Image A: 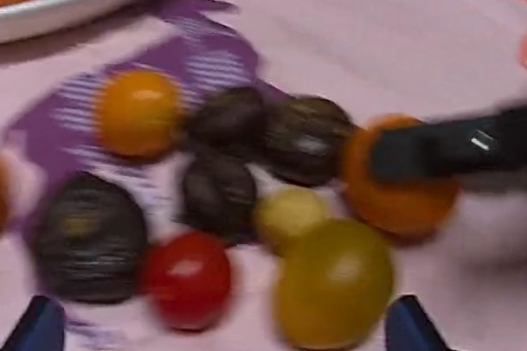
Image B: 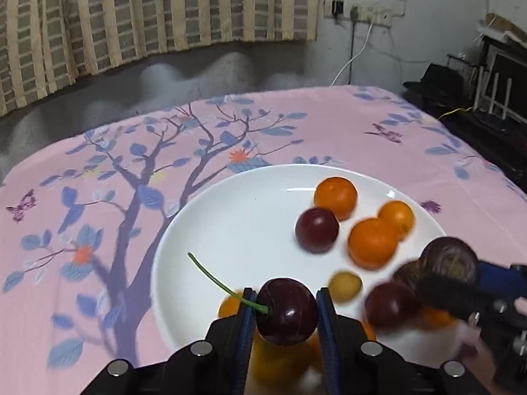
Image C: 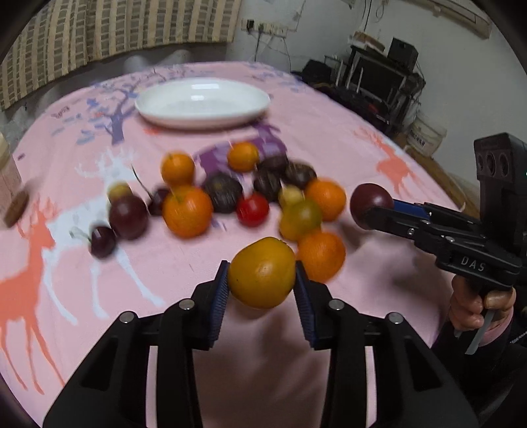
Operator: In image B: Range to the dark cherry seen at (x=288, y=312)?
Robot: About 0.104 meters.
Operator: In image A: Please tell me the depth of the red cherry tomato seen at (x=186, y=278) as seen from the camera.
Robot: Its depth is about 0.152 meters.
